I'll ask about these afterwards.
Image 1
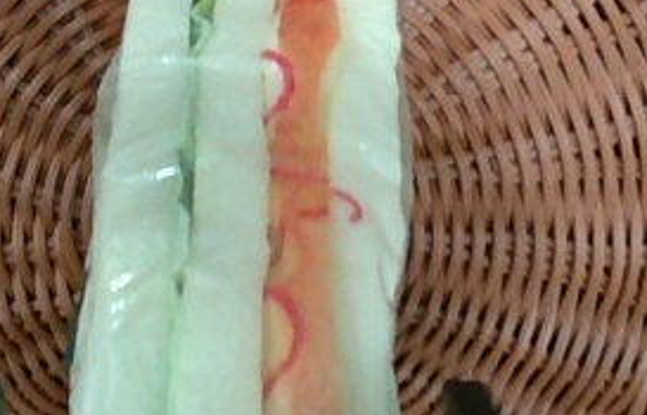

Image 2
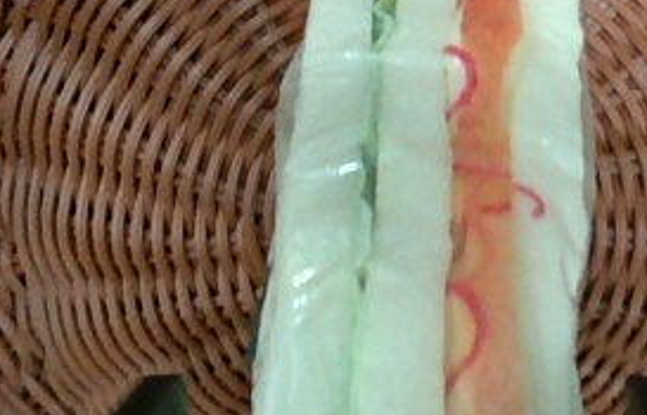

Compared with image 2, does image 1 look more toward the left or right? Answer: right
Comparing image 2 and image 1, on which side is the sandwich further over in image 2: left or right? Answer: right
